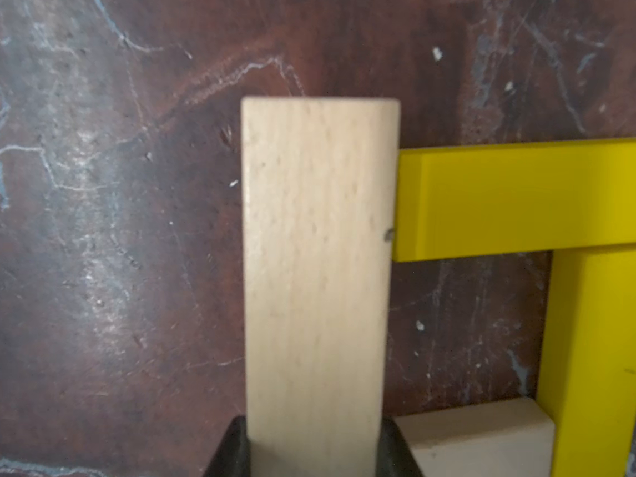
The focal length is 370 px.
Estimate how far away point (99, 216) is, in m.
0.11
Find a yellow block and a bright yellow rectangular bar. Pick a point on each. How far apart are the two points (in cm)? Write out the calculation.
Yellow block: at (526, 196), depth ~ 11.1 cm
Bright yellow rectangular bar: at (604, 294), depth ~ 12.3 cm
Offset in the image plane ~ 4.4 cm
Depth offset = 12.3 - 11.1 = 1.2 cm
Total distance = sqrt(offset in the image plane**2 + depth offset**2) = sqrt(4.4**2 + 1.2**2) = 4.6 cm
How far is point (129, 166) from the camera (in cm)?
11.0
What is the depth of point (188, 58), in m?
0.10
